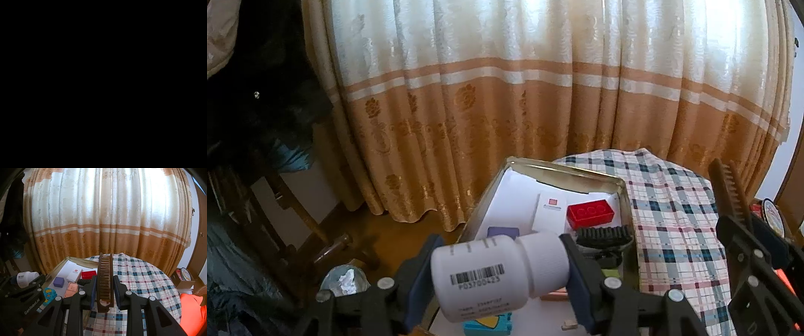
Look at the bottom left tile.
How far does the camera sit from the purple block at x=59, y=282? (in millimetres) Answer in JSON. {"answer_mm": 261}
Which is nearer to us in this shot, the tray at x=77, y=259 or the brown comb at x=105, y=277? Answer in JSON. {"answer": "brown comb"}
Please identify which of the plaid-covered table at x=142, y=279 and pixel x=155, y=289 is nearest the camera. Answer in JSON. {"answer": "pixel x=155, y=289"}
